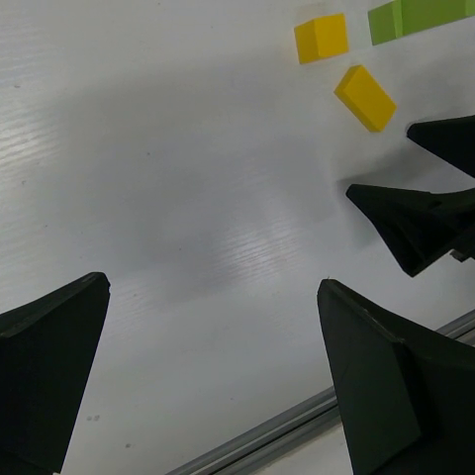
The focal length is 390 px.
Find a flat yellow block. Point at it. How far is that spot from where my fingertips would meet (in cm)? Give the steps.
Where the fingertips would meet: at (210, 284), depth ~ 14.9 cm
Flat yellow block: at (365, 98), depth ~ 30.1 cm
Forward = object depth - fingertip depth = 30.1 - 14.9 = 15.2 cm
Right of the fingertips ~ 11.4 cm
Down from the fingertips ~ -12.8 cm
Distance = sqrt(forward**2 + right**2 + down**2) = sqrt(15.2**2 + 11.4**2 + (-12.8)**2) = 22.9 cm
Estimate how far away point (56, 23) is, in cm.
22.3
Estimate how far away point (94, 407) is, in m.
0.288
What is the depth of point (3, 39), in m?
0.215
